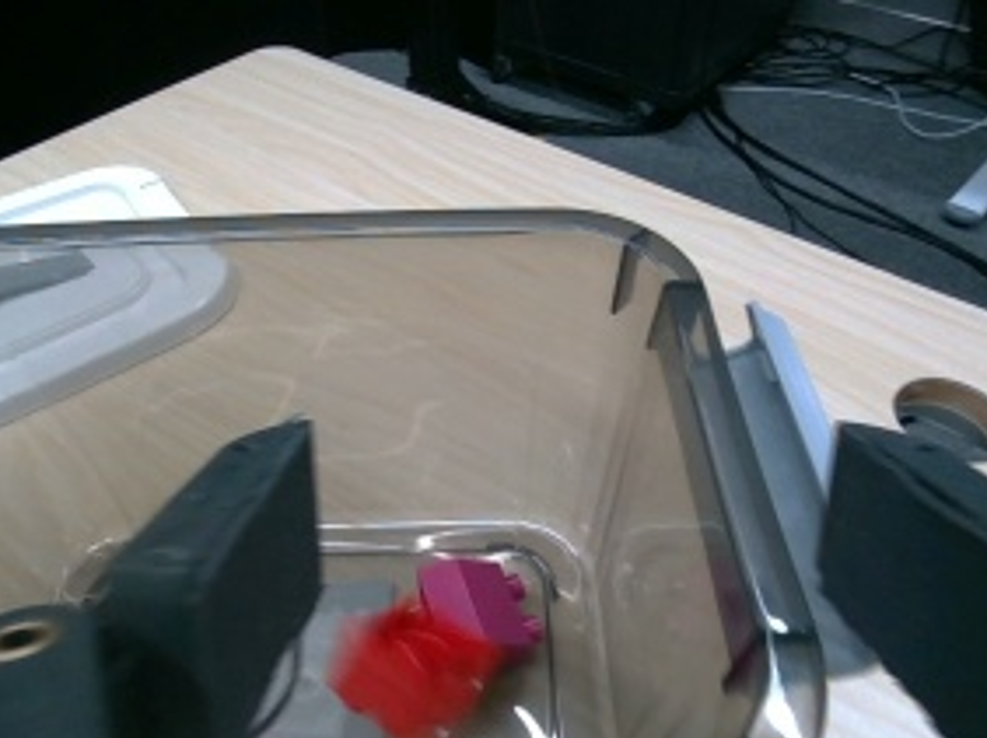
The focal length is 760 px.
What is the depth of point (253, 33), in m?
1.291
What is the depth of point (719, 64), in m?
1.795
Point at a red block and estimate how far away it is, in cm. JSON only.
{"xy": [411, 673], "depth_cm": 22.4}
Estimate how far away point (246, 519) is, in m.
0.074
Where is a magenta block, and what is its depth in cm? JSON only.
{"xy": [484, 606], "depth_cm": 23.6}
